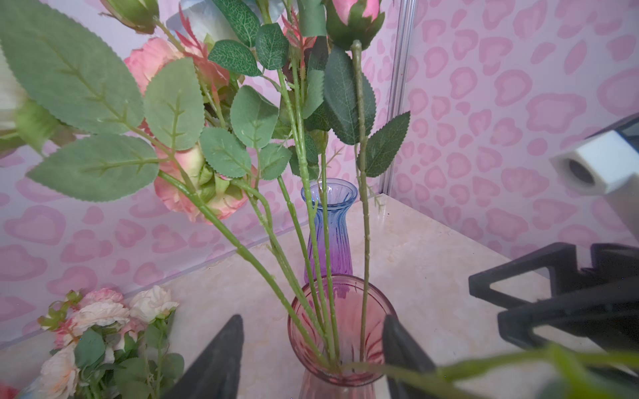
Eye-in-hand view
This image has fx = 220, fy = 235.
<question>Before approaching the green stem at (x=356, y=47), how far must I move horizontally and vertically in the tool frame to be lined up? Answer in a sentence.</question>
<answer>To center the green stem at (x=356, y=47) on the tool axis, the gripper moves 35 millimetres to the right and 107 millimetres up.</answer>
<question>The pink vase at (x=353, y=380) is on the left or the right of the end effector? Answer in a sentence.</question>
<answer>The side of the gripper that the pink vase at (x=353, y=380) is on is the right.</answer>
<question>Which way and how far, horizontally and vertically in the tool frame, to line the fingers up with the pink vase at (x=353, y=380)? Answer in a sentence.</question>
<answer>In the tool frame, pointing the fingers straight at the pink vase at (x=353, y=380) calls for a shift of 33 millimetres to the right and 97 millimetres down.</answer>
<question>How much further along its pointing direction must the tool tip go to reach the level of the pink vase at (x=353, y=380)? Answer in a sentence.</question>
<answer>Depth-wise, along the approach, the pink vase at (x=353, y=380) lies in front of the fingers by 29 millimetres.</answer>
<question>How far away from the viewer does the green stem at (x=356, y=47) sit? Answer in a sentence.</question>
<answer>The camera is separated from the green stem at (x=356, y=47) by 161 millimetres.</answer>
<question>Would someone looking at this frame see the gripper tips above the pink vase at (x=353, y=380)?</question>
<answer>Yes.</answer>
